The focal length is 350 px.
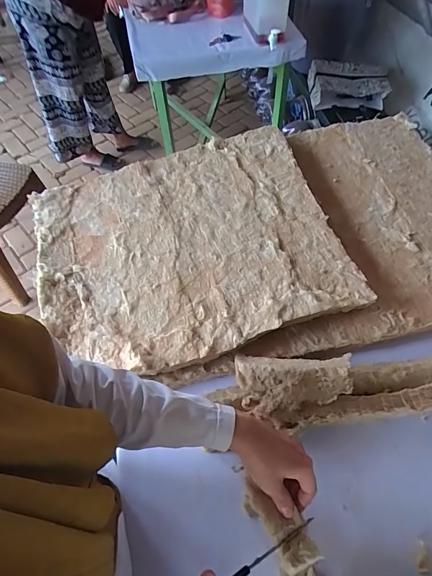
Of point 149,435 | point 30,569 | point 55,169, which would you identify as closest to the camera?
point 30,569

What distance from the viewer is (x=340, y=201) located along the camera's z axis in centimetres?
73.0

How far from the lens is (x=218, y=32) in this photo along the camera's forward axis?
54.32 inches

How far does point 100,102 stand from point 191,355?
5.842 feet

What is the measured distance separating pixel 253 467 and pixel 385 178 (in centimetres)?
66.2

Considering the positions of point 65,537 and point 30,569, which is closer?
point 30,569

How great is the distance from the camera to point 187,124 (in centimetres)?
233.6

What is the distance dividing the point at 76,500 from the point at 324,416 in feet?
1.145

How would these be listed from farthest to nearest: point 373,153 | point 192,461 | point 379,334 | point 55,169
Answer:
1. point 55,169
2. point 373,153
3. point 379,334
4. point 192,461

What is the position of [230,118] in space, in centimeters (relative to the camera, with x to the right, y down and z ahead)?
(10.3, -117.9, 246.5)

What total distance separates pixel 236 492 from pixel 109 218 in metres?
0.540

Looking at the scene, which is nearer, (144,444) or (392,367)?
(144,444)

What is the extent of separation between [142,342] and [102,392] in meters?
0.181

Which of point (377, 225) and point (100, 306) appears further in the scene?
point (377, 225)

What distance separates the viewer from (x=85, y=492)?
0.279 m

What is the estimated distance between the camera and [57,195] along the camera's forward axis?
757mm

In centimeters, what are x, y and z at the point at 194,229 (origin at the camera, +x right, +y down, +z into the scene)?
(-4.1, -11.3, 68.9)

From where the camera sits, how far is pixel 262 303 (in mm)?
578

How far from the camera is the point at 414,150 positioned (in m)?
0.817

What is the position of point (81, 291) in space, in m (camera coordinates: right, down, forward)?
(-0.236, 0.006, 0.624)

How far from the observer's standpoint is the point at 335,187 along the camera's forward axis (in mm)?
750

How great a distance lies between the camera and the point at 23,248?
1.741 metres

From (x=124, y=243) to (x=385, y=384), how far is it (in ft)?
1.663
